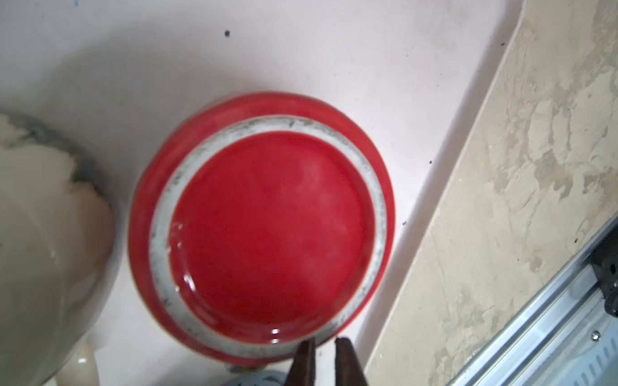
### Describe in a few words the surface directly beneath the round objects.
A smooth white surface with a raised edge

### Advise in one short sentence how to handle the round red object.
Grip it gently by its sides and avoid knocking it against nearby objects.

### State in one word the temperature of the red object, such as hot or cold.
Unknown

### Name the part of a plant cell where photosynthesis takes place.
The chloroplast

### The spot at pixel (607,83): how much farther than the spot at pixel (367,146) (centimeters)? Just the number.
13.4

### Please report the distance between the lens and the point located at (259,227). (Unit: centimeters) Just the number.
9.4

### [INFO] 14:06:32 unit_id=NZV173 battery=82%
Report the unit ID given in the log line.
NZV173

